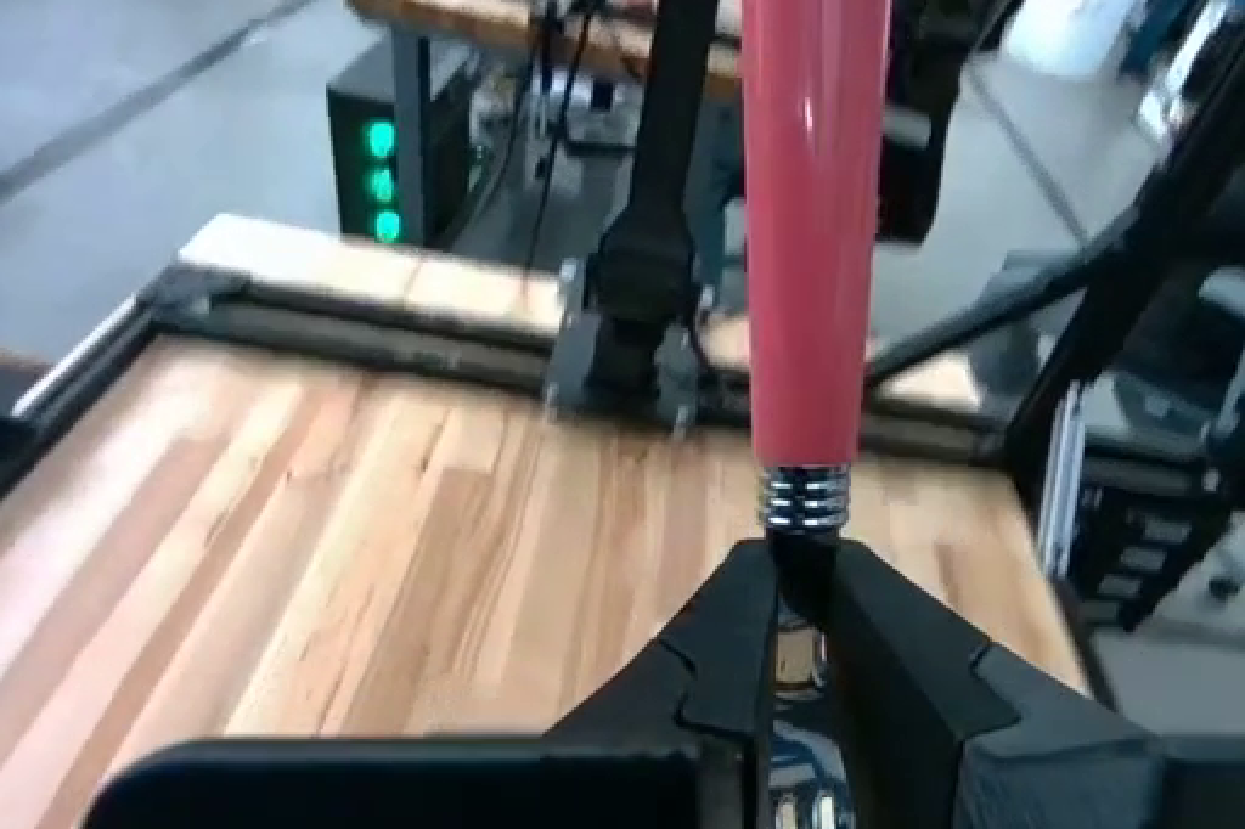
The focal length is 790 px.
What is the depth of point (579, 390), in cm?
65.2
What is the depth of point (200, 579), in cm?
47.6
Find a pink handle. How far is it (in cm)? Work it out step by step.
Pixel: (813, 40)
Endpoints: (747, 233), (874, 233)
Size in the image = 874 - 747 = 127 px
True size: about 1.4 cm
Depth = focal length * true size / size in the image = 790 * 1.4 / 127 = 8.7 cm
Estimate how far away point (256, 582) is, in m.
0.483
